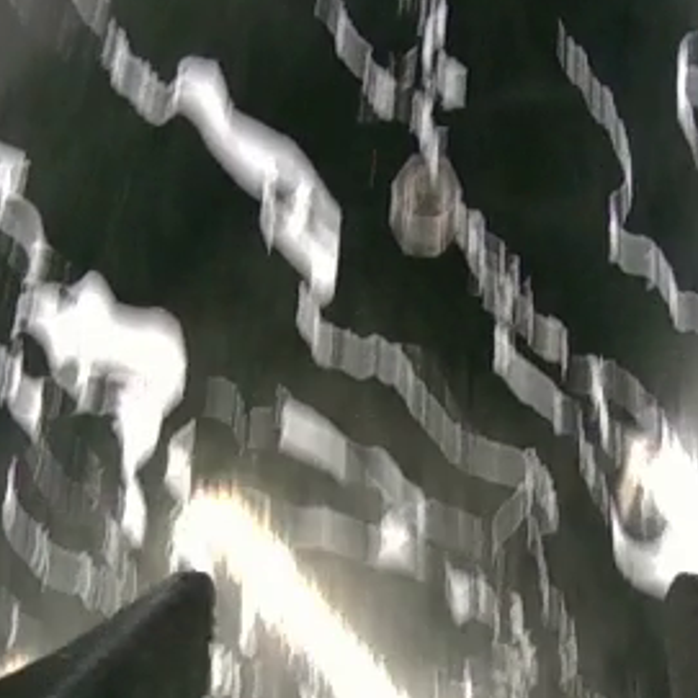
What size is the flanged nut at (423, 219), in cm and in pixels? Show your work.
True size ≈ 1.9 cm
Opposite edges: (421, 257), (428, 164)
Apparent size = sqrt((428 - 421)^2 + (257 - 164)^2) = 93 px
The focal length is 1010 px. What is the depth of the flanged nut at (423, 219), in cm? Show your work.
Depth = focal length * true size / apparent size = 1010 * 1.9 / 93 = 20.6 cm
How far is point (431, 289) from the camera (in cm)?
21.6
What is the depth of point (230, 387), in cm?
22.5
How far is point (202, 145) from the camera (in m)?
0.21
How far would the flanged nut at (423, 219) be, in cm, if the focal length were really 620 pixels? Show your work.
Depth = focal length * true size / apparent size = 620 * 1.9 / 93 = 12.7 cm
